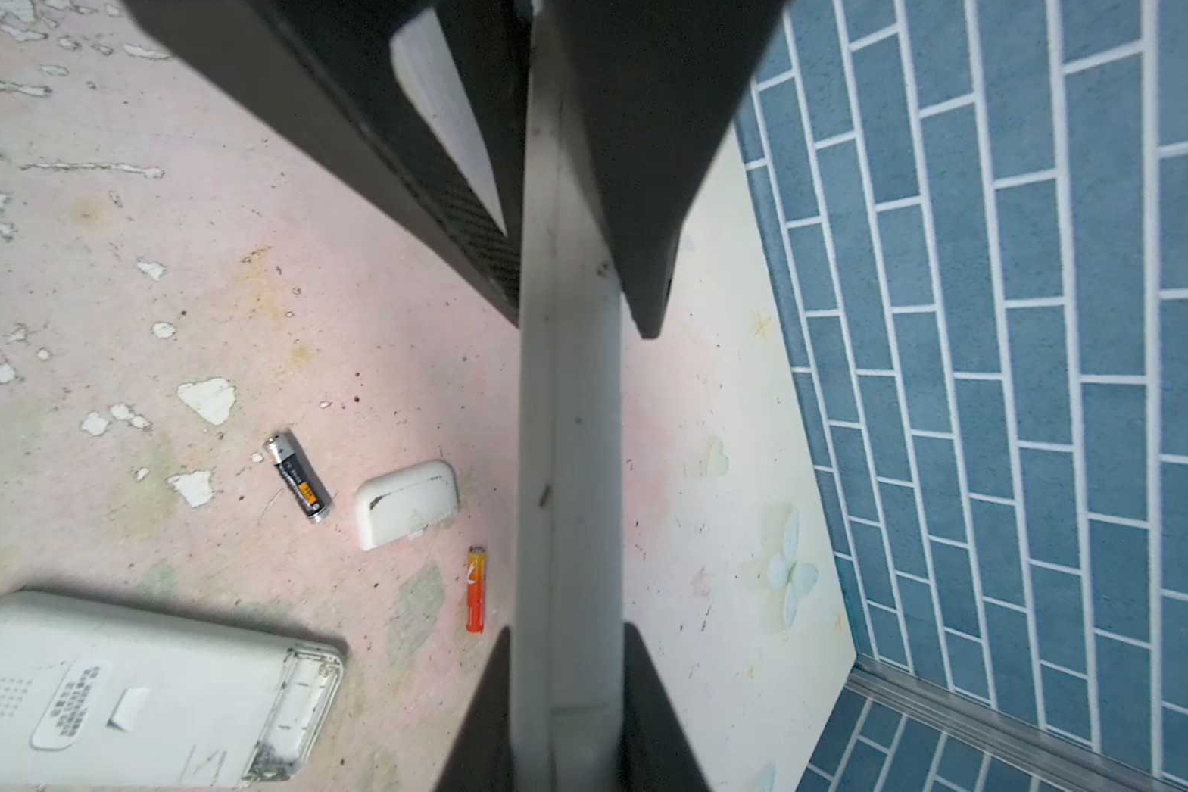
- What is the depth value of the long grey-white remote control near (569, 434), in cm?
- 6.7 centimeters
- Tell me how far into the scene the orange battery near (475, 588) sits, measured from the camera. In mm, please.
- 297 millimeters
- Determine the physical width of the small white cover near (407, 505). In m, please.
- 0.033 meters
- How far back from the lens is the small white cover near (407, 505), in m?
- 0.270 meters
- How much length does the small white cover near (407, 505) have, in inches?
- 2.1 inches
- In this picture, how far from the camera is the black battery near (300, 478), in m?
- 0.238 meters
